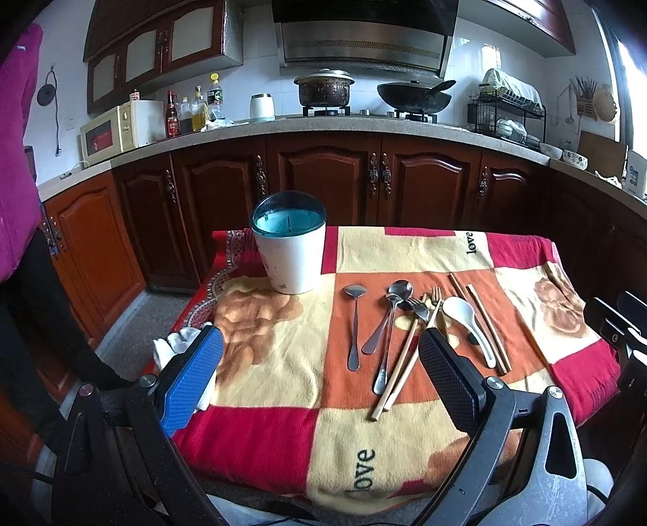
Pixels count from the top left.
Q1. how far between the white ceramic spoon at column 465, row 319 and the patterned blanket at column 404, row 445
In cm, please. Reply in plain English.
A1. The segment joining the white ceramic spoon and the patterned blanket has a length of 22.5cm.

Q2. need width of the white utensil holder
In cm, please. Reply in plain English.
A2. The estimated width of the white utensil holder is 10.8cm.

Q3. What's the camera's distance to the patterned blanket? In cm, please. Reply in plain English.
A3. From where the picture was taken, the patterned blanket is about 19.5cm away.

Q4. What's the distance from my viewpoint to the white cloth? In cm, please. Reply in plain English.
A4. From the viewpoint of this photo, the white cloth is 30.9cm away.

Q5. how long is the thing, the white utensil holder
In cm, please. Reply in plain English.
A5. The estimate for the length of the white utensil holder is 18.3cm.

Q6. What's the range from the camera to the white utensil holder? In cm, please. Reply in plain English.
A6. The distance from the camera to the white utensil holder is 36.6cm.

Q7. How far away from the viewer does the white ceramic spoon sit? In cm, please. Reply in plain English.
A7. In camera coordinates, the white ceramic spoon has a depth of 33.9cm.

